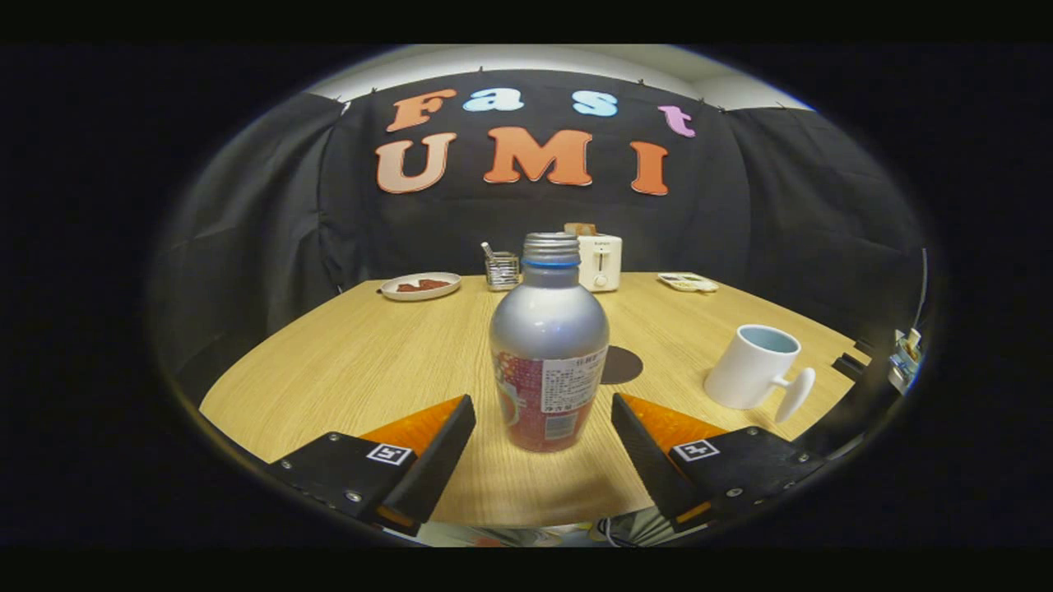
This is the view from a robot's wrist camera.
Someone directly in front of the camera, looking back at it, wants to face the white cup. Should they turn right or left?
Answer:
left
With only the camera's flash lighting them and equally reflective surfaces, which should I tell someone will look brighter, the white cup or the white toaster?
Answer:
the white cup
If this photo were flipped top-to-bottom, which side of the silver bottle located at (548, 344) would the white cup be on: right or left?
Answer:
right
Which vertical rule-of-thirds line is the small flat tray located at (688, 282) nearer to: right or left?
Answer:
right
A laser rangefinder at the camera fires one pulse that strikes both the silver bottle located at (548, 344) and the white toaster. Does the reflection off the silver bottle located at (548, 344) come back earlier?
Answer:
yes
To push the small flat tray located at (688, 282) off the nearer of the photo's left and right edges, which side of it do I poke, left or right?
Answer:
left
